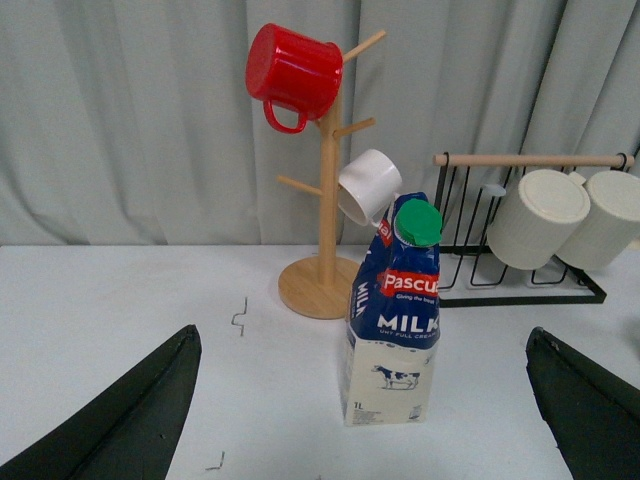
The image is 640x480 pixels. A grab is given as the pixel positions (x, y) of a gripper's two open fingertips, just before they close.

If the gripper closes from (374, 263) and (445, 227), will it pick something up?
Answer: Yes

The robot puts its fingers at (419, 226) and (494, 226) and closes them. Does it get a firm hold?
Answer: No

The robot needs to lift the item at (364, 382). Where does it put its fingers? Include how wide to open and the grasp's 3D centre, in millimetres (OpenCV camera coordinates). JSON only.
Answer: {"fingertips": [[355, 251], [445, 225]], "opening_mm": 82, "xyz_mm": [60, -6, 287]}

